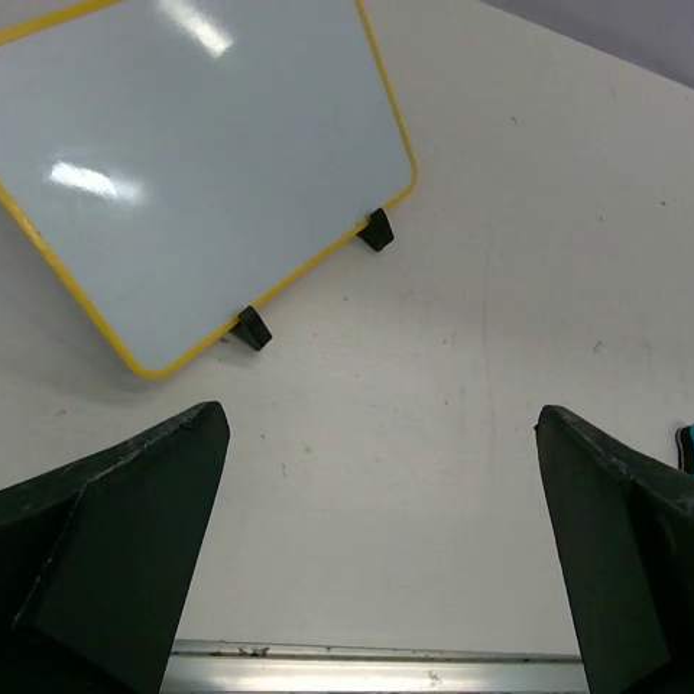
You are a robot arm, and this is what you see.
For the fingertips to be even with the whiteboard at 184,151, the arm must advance 25cm.
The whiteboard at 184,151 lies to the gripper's left.
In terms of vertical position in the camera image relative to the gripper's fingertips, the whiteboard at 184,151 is further up.
